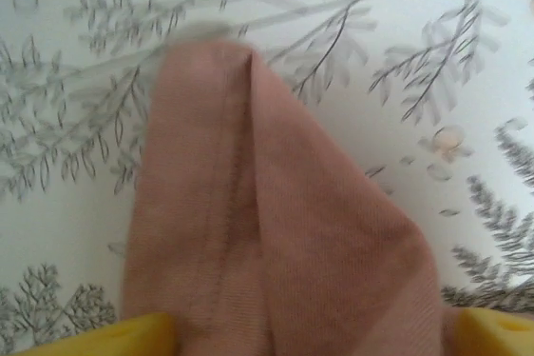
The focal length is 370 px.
horizontal and vertical end effector correction for the pink cloth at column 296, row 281 = left by 0.4 cm, then up by 1.4 cm
distance from camera to the pink cloth = 8.9 cm
